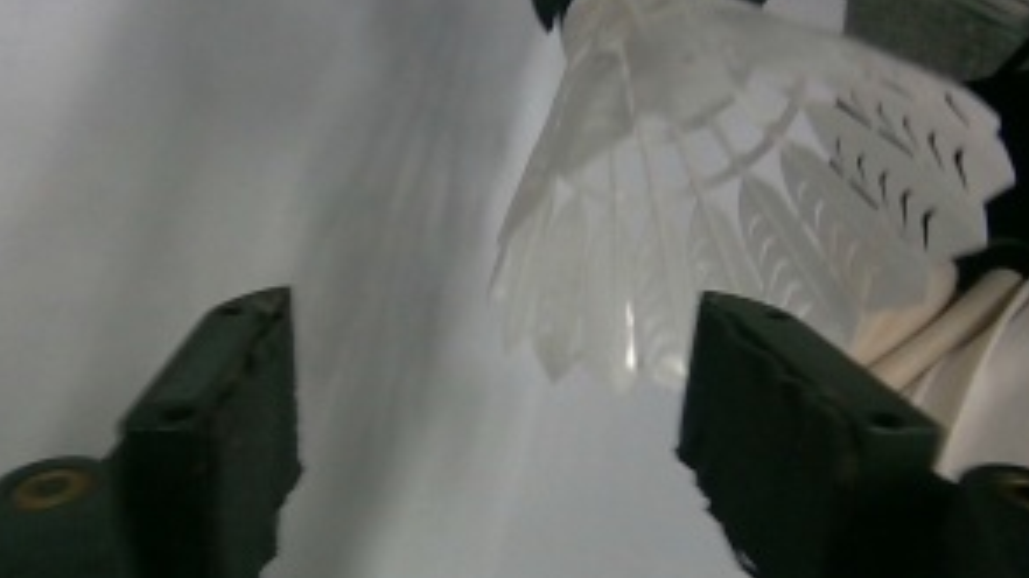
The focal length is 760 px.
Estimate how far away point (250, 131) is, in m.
0.185
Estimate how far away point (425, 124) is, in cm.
19.6
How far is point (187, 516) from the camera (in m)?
0.072
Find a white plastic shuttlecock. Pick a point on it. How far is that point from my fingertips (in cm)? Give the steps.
Where the fingertips would meet: pixel (488, 373), depth ≈ 11.4 cm
White plastic shuttlecock: pixel (764, 166), depth ≈ 10.7 cm
Forward = object depth − fingertip depth = 10.7 − 11.4 = -0.7 cm
Right of the fingertips ≈ 3.8 cm
Down from the fingertips ≈ -2.9 cm
Total distance = √(forward² + right² + down²) = √((-0.7)² + 3.8² + (-2.9)²) = 4.8 cm
